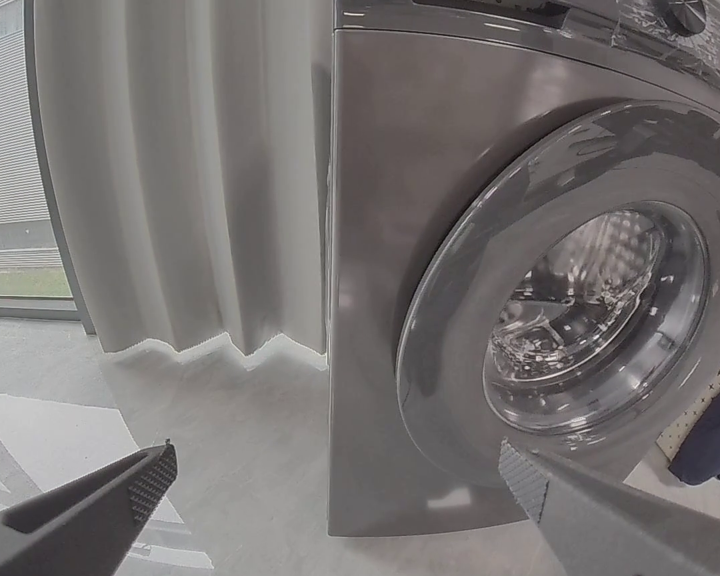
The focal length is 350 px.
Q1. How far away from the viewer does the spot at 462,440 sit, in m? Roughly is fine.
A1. The camera is 0.36 m from the spot at 462,440.

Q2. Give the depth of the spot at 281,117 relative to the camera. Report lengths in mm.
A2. The depth is 674 mm.

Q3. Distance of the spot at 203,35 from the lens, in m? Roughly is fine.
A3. It's about 0.55 m away.

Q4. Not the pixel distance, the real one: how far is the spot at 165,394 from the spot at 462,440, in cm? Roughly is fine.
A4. About 76 cm.

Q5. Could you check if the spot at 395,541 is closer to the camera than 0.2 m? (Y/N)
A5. N

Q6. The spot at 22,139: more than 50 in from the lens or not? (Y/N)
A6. N

